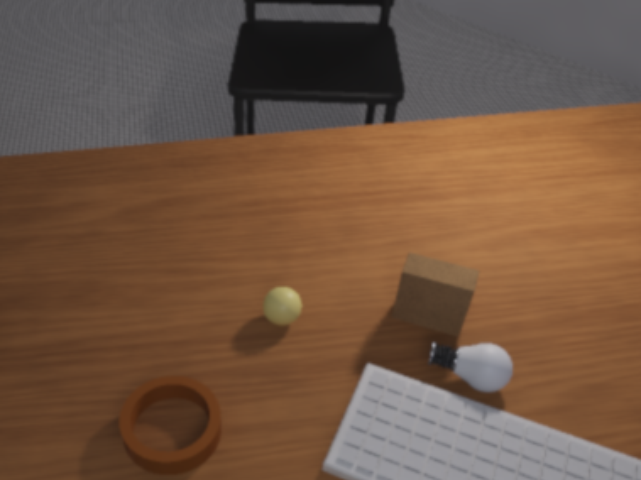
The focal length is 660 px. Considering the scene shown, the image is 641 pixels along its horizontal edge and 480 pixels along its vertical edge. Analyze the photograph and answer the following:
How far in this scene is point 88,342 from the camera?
0.697 metres

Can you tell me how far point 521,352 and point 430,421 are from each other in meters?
0.156

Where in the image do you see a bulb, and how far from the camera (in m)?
(476,364), 0.671 m

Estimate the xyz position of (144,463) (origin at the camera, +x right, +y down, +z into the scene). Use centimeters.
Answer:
(-16.1, 20.6, 58.2)

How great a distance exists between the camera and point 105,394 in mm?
648

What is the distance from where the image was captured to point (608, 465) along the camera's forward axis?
0.625 m

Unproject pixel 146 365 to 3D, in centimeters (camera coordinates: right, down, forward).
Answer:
(-18.6, 13.4, 68.0)

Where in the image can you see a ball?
(281, 306)

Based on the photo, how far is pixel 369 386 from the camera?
66.7 centimetres

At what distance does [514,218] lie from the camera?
916 millimetres

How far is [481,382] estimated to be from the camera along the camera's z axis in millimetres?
670

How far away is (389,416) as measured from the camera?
642 mm

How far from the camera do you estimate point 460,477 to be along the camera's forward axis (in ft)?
1.969
